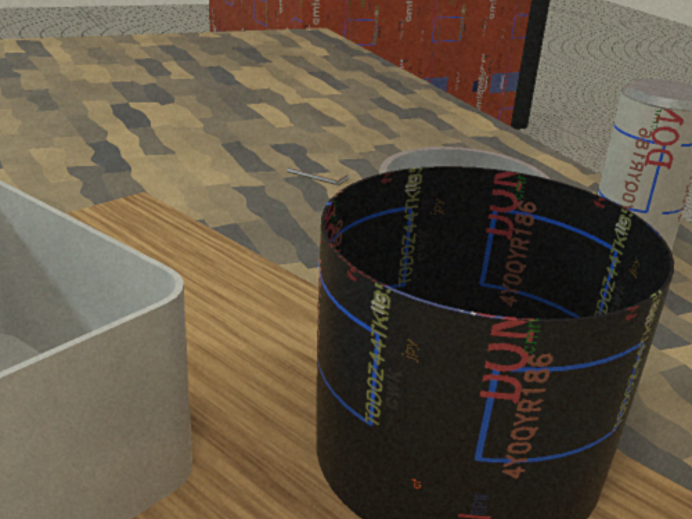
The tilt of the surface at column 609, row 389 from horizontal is 89 degrees.
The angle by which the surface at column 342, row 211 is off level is 90 degrees.
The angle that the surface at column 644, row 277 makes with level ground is 89 degrees.
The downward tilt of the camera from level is 27 degrees.
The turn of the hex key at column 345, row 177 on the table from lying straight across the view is 28 degrees.
